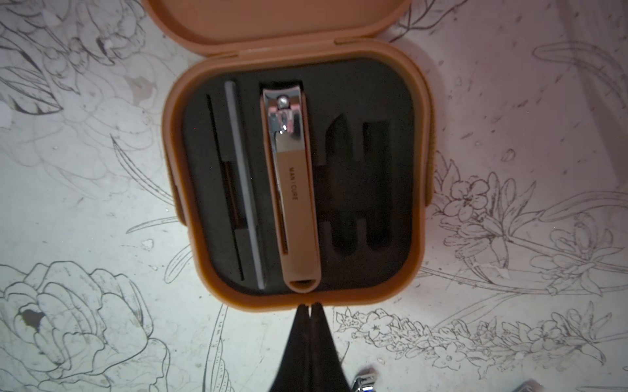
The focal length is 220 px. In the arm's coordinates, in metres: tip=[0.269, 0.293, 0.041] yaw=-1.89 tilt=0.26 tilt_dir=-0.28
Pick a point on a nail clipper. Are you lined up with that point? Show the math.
Nail clipper: pixel (293, 190)
Spot straight below the gripper: (311, 296)
Gap right in the image ≈ -0.008 m
Gap up in the image ≈ 0.050 m
Image right, in the arm's axes = (cos(yaw), sin(yaw)) = (cos(-1.89), sin(-1.89)) = (-0.314, -0.949)
Image up, in the arm's axes = (-sin(yaw), cos(yaw)) = (0.949, -0.314)
Move = gap right × image right + gap up × image up = -0.008 × (-0.314, -0.949) + 0.050 × (0.949, -0.314) = (0.050, -0.008) m
Goal = tip + move = (0.269, 0.293) + (0.050, -0.008) = (0.319, 0.285) m
Distance to move = √(0.050² + (-0.008)²) = 0.051 m
Lined up (within 0.02 m)? 0.051 ≥ 0.02, so no
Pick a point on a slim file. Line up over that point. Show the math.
Slim file: pixel (243, 190)
Spot straight below the gripper: (311, 296)
Gap right in the image ≈ -0.031 m
Gap up in the image ≈ 0.049 m
Image right, in the arm's axes = (cos(yaw), sin(yaw)) = (cos(-1.89), sin(-1.89)) = (-0.314, -0.949)
Image up, in the arm's axes = (-sin(yaw), cos(yaw)) = (0.949, -0.314)
Move = gap right × image right + gap up × image up = -0.031 × (-0.314, -0.949) + 0.049 × (0.949, -0.314) = (0.056, 0.014) m
Goal = tip + move = (0.269, 0.293) + (0.056, 0.014) = (0.325, 0.307) m
Distance to move = √(0.056² + 0.014²) = 0.058 m
Lined up before moving (within 0.02 m)? 0.058 ≥ 0.02, so no
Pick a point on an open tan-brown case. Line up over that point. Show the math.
Open tan-brown case: pixel (421, 171)
Spot straight below the gripper: (311, 296)
Gap right in the image ≈ 0.047 m
Gap up in the image ≈ 0.059 m
Image right, in the arm's axes = (cos(yaw), sin(yaw)) = (cos(-1.89), sin(-1.89)) = (-0.314, -0.949)
Image up, in the arm's axes = (-sin(yaw), cos(yaw)) = (0.949, -0.314)
Move = gap right × image right + gap up × image up = 0.047 × (-0.314, -0.949) + 0.059 × (0.949, -0.314) = (0.041, -0.063) m
Goal = tip + move = (0.269, 0.293) + (0.041, -0.063) = (0.310, 0.230) m
Distance to move = √(0.041² + (-0.063)²) = 0.075 m
Lined up before moving (within 0.02 m)? 0.075 ≥ 0.02, so no
